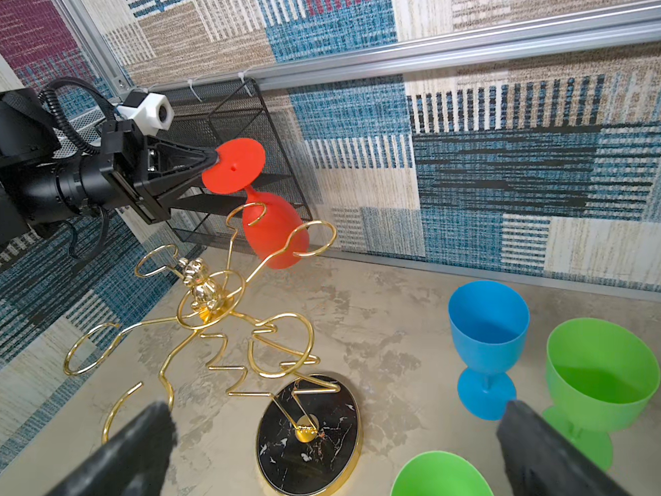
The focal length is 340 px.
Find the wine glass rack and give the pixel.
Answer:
(302,455)

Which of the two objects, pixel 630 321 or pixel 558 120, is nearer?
pixel 558 120

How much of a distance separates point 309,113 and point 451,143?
256 millimetres

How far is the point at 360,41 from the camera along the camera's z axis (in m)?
0.48

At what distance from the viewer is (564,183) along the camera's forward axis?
1.618 feet

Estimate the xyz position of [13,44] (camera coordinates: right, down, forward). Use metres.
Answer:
(-0.575, -0.347, 0.611)

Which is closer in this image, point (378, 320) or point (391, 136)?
point (391, 136)

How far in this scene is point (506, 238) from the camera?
59.6cm

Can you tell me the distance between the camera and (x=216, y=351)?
67.0 cm

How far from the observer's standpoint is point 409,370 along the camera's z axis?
0.53 meters

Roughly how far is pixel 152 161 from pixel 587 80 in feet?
1.71

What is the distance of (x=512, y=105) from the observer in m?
0.46

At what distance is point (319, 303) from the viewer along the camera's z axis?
68.2 centimetres

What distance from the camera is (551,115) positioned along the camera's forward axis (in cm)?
44.4

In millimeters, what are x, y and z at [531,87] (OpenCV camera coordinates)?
(264, -198, 431)

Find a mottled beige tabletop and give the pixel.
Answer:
(380, 299)

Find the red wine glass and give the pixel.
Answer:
(272,232)

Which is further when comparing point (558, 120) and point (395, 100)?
point (395, 100)

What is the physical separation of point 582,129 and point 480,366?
32.4cm
